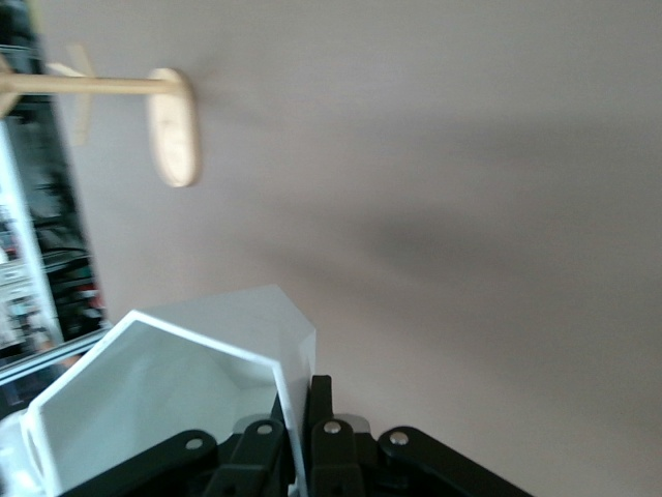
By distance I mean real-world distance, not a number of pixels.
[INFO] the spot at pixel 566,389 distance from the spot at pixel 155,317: 40.6 centimetres
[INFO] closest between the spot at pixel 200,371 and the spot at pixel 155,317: the spot at pixel 155,317
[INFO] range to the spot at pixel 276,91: 55.8 centimetres
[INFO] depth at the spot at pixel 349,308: 57.8 centimetres
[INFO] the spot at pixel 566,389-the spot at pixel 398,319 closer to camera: the spot at pixel 566,389
